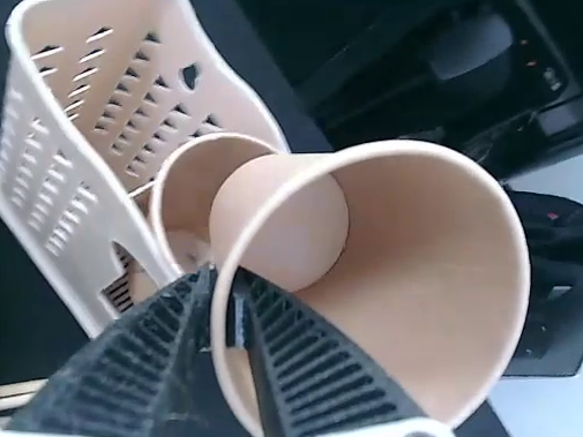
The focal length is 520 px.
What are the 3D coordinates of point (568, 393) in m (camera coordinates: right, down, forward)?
(0.547, 0.347, 1.081)

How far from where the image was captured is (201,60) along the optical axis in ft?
0.80

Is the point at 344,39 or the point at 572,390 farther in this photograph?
the point at 572,390

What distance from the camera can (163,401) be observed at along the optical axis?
0.09m

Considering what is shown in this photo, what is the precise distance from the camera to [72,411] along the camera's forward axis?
0.08m

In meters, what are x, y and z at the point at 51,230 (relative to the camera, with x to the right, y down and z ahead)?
(-0.123, 0.006, 0.264)

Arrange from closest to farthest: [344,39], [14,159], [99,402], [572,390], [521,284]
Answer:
[99,402]
[521,284]
[14,159]
[344,39]
[572,390]

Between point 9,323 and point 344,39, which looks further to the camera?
point 344,39

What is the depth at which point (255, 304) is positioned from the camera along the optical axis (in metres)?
0.12

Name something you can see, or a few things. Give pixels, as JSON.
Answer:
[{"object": "held cup", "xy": [420, 279]}, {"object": "black bag", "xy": [582, 261]}, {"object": "inner cup", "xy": [184, 191]}]

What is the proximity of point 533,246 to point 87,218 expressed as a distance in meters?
1.04

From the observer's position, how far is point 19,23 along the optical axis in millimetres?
186

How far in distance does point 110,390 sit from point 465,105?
2.960 feet

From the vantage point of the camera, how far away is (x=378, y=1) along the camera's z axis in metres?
0.65

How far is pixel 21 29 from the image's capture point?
18.9cm

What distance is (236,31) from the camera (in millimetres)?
419

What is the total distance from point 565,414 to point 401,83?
0.75 metres

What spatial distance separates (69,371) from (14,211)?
22.8 centimetres
